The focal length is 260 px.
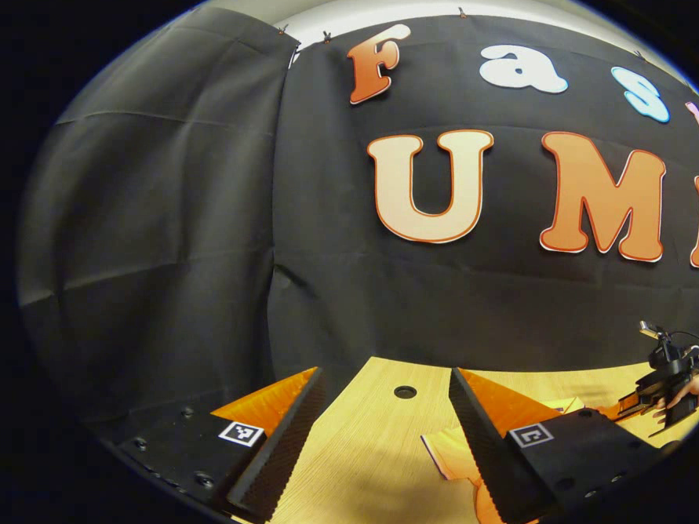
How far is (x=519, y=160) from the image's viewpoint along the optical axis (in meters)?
0.424

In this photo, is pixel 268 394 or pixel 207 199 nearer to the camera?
pixel 268 394

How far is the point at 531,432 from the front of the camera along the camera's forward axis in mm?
53

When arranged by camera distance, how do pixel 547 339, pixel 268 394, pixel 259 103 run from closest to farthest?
pixel 268 394 → pixel 547 339 → pixel 259 103

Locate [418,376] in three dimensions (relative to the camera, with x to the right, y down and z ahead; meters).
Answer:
(0.170, 0.343, 0.575)

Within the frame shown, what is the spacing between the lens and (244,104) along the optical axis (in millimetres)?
574

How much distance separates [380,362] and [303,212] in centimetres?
54.0

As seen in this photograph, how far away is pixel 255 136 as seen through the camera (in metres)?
0.630

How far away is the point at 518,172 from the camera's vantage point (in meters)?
0.432

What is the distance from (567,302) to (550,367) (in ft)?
0.772

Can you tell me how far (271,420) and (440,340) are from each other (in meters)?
0.624

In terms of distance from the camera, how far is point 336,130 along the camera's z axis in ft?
2.246

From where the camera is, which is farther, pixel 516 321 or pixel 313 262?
pixel 313 262

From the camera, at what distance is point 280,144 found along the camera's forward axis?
69.0 cm

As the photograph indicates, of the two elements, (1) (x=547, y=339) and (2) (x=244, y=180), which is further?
(2) (x=244, y=180)

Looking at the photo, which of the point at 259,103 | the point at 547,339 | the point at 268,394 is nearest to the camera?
the point at 268,394

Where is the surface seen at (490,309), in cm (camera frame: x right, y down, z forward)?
(34.1, 13.4, 53.3)

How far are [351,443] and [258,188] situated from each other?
2.423 feet

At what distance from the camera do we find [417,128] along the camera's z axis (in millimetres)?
556

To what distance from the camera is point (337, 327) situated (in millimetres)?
737

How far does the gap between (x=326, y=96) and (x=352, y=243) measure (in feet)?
1.904

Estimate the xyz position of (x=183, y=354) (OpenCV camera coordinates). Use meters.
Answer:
(-0.432, 0.256, 0.495)

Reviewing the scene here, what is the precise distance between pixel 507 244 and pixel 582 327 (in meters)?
0.330
